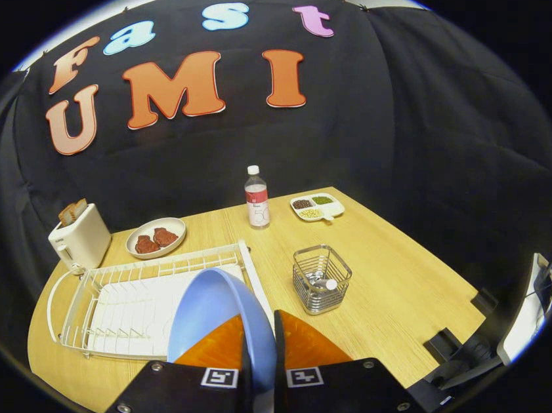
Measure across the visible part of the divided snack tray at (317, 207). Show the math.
True span ≈ 16.2 cm
Edge pixels: (292, 208), (343, 205)
Span in the image = √((343 - 292)² + (208 - 205)²) = 51 px
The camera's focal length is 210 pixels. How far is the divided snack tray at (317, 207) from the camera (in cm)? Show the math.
Distance from the camera = focal length · true span / span in the image = 210 · 16.2 / 51 = 66.7 cm
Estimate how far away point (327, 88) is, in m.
0.641
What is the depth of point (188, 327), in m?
0.209
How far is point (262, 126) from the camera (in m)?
0.688
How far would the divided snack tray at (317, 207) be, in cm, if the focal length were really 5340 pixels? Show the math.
Distance from the camera = focal length · true span / span in the image = 5340 · 16.2 / 51 = 1696.2 cm
